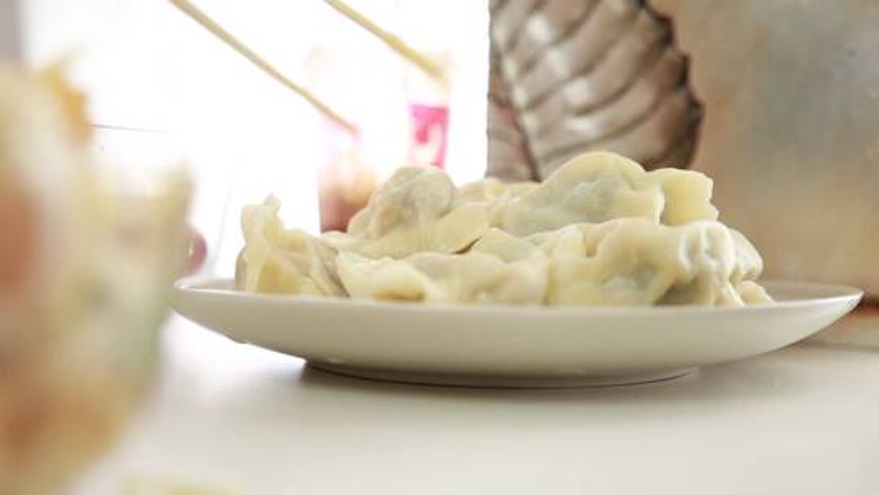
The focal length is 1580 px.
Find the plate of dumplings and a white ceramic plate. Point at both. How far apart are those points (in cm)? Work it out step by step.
Plate of dumplings: at (515, 280), depth ≈ 54.8 cm
White ceramic plate: at (510, 332), depth ≈ 50.8 cm
Gap in the image plane ≈ 1.6 cm
Depth gap = 54.8 - 50.8 = 4.0 cm
Total distance = sqrt(gap in the image plane^2 + depth gap^2) = sqrt(1.6^2 + 4.0^2) = 4.3 cm
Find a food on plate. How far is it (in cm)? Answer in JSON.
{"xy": [515, 241], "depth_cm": 58.0}
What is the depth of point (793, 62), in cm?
75.0
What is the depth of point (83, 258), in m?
0.300
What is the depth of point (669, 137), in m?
0.802
